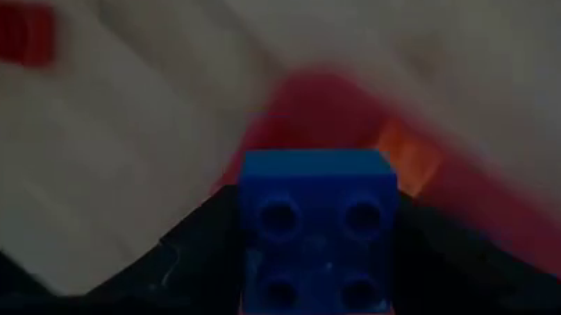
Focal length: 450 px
Suppose we store range-from-camera for the small blue square plastic brick near (318,193) and the small red square plastic brick near (13,24). Which gets the maximum of the two ranges, the small blue square plastic brick near (318,193) or the small red square plastic brick near (13,24)?
The small red square plastic brick.
If you cut the photo in half but wanted to keep the small red square plastic brick near (13,24), which half would you throw away, left or right?
Right.
Which is horizontally closer to the image's right edge, the small red square plastic brick near (13,24) or the small blue square plastic brick near (318,193)?
The small blue square plastic brick.
Which statement about distance from the camera is false: the small red square plastic brick near (13,24) is nearer or the small blue square plastic brick near (318,193) is nearer?
The small red square plastic brick is nearer.
